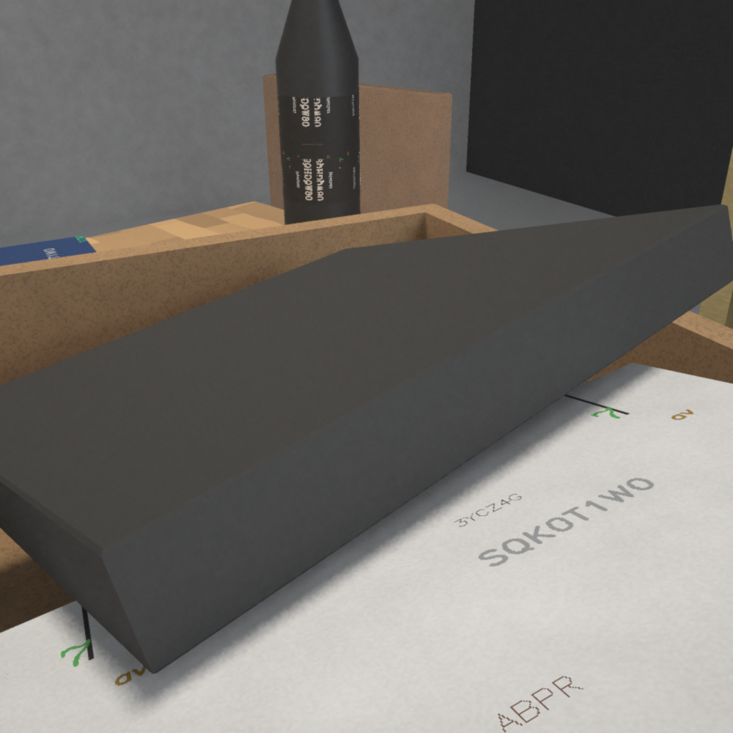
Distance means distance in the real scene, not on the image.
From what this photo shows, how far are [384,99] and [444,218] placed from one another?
132.0cm

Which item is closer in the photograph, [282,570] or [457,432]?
[282,570]

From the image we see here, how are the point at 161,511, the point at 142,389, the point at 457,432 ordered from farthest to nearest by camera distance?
the point at 142,389, the point at 457,432, the point at 161,511

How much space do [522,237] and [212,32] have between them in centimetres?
377.8

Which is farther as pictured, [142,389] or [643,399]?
[142,389]

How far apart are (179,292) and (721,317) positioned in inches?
58.64

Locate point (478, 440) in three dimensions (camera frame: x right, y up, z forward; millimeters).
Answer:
(23, -15, 152)

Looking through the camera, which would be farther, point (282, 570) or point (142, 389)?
point (142, 389)

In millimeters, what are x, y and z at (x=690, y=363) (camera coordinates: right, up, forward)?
(114, 1, 267)

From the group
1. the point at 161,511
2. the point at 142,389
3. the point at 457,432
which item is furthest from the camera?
the point at 142,389

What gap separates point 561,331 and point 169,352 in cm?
12.1

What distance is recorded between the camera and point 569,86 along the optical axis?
379.4cm

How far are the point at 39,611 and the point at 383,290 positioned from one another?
15.2 centimetres

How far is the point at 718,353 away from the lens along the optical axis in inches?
10.04

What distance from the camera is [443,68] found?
169.85 inches

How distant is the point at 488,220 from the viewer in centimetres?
368.0

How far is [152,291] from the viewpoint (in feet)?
1.159

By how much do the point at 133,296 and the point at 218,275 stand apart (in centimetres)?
4.1

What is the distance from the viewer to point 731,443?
13.6cm

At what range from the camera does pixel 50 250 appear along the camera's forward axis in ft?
1.457

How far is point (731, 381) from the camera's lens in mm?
253

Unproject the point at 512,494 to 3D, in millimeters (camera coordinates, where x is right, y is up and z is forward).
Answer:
(27, -23, 138)

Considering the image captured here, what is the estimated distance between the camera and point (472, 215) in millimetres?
3777
